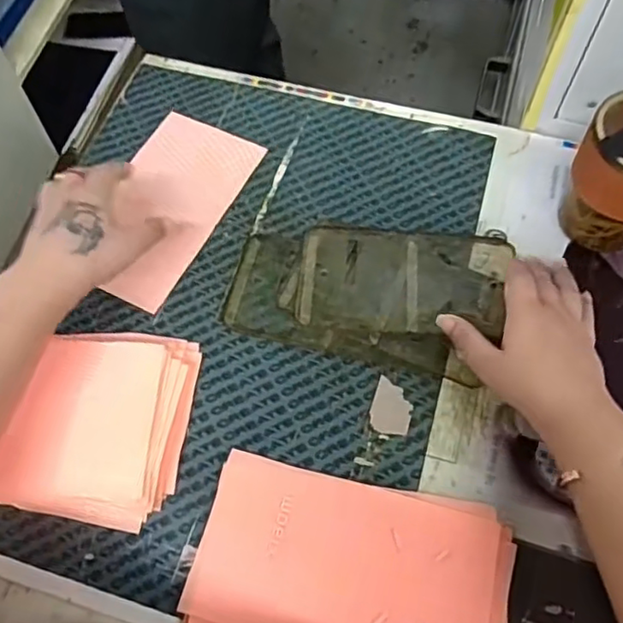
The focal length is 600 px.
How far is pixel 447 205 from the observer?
21.15 inches

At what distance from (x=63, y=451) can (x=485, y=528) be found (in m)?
0.29

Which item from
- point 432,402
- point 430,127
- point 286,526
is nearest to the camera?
point 286,526

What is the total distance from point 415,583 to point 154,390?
8.65 inches

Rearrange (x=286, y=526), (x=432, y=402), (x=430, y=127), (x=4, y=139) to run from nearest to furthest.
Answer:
(x=286, y=526)
(x=432, y=402)
(x=430, y=127)
(x=4, y=139)

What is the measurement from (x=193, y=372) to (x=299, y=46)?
5.648 feet

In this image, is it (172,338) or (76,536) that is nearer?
(76,536)

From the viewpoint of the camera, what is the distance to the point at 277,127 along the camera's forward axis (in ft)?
1.92

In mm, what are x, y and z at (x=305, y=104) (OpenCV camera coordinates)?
(-6, -206, 598)

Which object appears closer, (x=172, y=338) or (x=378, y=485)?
(x=378, y=485)

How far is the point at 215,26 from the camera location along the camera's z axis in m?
0.89

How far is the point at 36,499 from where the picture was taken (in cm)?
40.2

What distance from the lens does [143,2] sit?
84.1 centimetres

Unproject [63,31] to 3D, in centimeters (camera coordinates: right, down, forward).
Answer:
(-60.7, -68.6, 146.9)

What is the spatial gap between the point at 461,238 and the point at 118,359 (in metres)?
0.30

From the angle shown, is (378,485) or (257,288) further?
(257,288)

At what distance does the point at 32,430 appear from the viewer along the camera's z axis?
0.41 meters

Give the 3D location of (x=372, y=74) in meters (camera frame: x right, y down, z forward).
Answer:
(0.187, -0.726, 1.836)

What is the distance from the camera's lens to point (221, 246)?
520 millimetres

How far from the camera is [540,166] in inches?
22.07

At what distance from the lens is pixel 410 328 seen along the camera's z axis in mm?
474

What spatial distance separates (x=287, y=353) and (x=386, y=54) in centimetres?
163.0

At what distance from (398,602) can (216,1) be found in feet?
2.66
